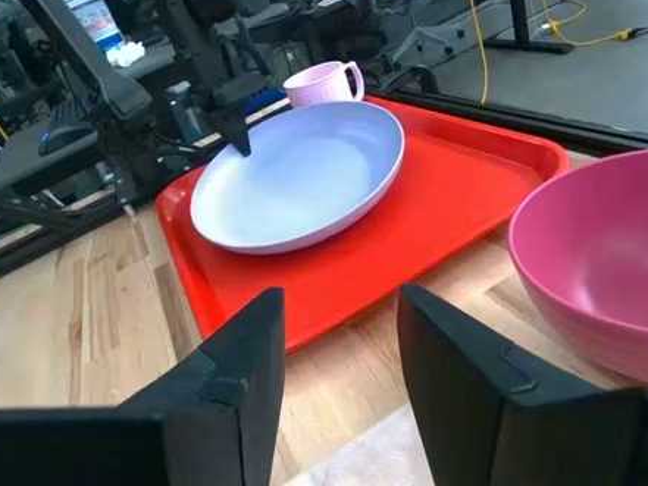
Is the magenta bowl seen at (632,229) less than 20 cm away from the gripper tips or not? Return a boolean.
Answer:
False
What is the separation between the fingertips and the tray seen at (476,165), in centimeters? No need to be exact. Digits only.
Answer:
43
